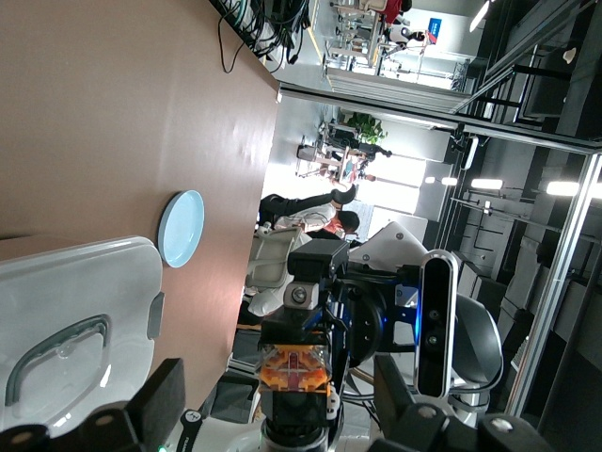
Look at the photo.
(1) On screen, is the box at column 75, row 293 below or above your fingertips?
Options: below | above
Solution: above
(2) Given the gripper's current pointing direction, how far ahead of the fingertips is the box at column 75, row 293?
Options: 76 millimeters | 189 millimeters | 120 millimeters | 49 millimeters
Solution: 189 millimeters
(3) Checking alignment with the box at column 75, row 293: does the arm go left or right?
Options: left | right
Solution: left
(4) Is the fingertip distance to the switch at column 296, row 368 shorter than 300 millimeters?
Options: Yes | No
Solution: Yes
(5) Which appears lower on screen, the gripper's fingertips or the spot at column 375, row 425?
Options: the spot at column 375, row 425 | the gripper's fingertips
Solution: the spot at column 375, row 425
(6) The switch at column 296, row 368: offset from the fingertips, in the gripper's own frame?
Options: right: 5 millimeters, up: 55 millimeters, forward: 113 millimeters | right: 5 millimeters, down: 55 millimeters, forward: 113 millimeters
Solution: right: 5 millimeters, down: 55 millimeters, forward: 113 millimeters
